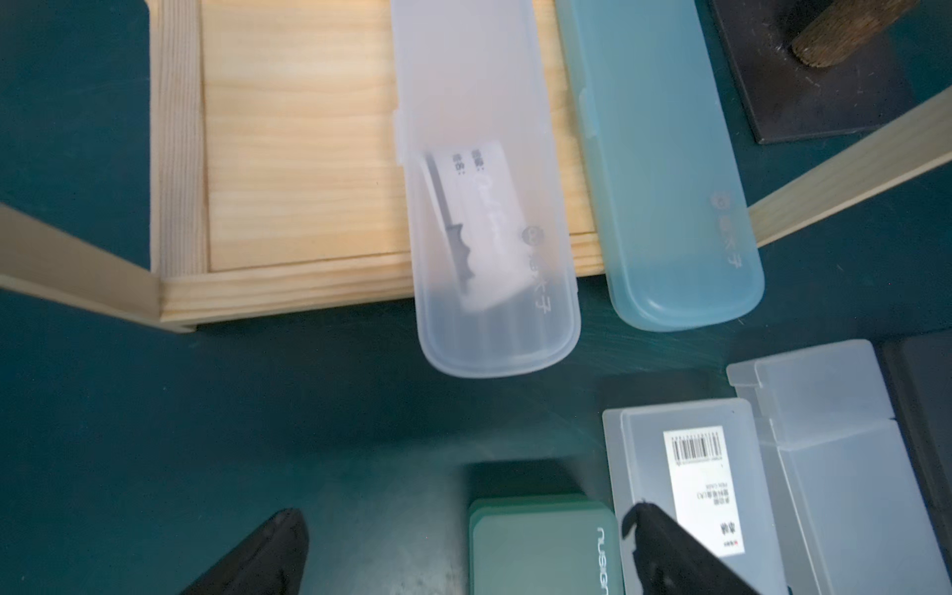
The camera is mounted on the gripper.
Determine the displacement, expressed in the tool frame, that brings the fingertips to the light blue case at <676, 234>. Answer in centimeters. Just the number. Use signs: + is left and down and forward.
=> [-9.9, -4.7, 9.8]
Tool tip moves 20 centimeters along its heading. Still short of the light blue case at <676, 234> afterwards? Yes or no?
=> No
